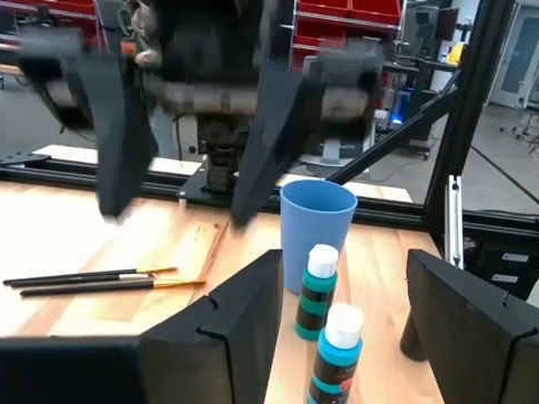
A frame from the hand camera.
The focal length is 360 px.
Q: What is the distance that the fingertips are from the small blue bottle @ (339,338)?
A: 17.5 cm
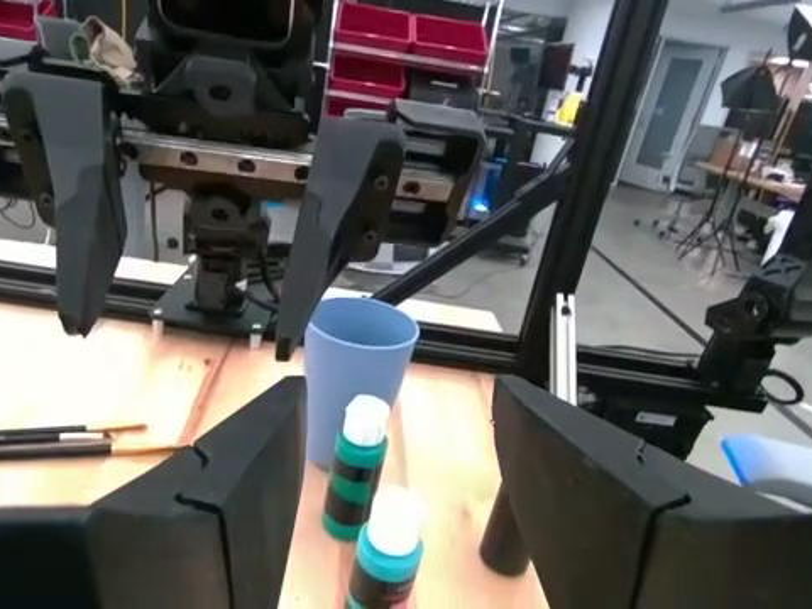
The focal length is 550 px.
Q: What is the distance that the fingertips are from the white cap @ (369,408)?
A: 23.6 cm
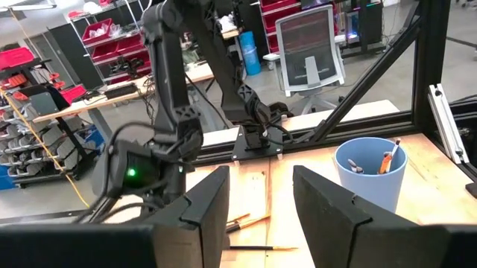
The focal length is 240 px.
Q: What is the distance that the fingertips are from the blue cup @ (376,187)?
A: 24.5 cm
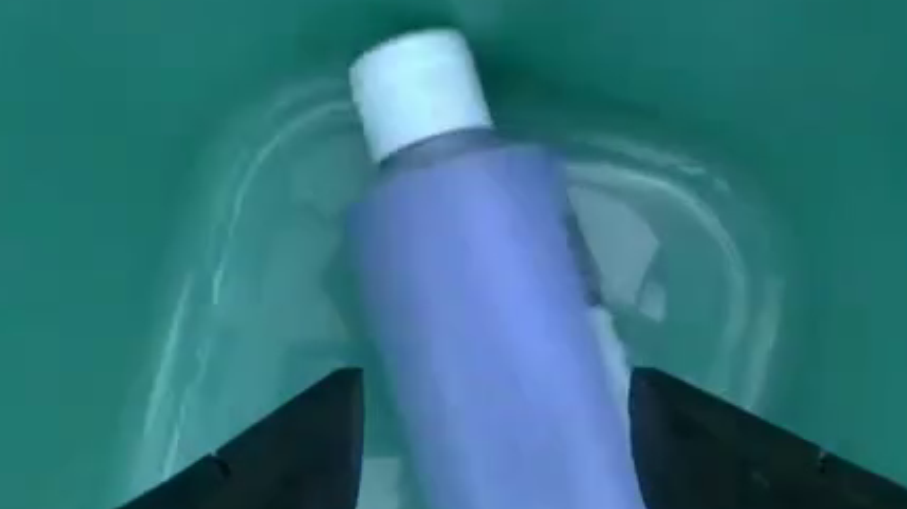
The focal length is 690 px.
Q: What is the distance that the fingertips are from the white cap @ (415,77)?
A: 7.3 cm
